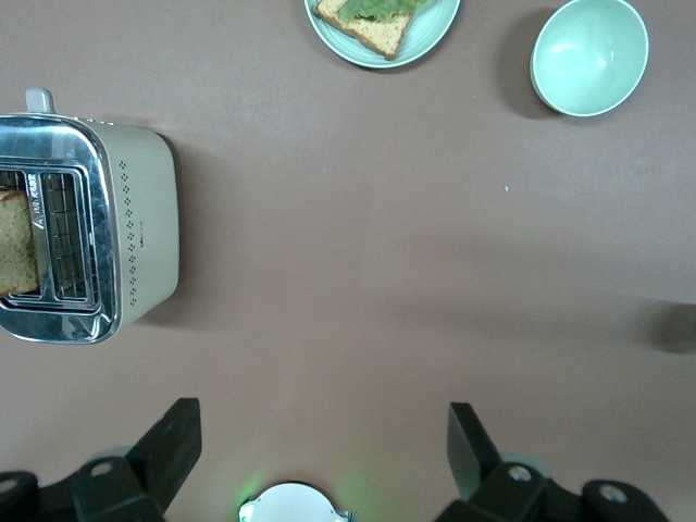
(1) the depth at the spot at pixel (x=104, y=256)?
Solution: about 45.5 cm
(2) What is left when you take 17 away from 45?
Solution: Taking 17 away from 45 leaves 28.
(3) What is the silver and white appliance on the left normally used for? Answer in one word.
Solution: Toasting
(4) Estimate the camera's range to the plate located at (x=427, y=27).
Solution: about 53.5 cm
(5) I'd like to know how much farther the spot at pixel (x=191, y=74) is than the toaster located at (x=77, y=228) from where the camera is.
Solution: about 10.7 cm
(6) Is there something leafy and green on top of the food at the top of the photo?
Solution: Yes, there is a green leaf on it.
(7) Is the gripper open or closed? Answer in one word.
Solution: Open
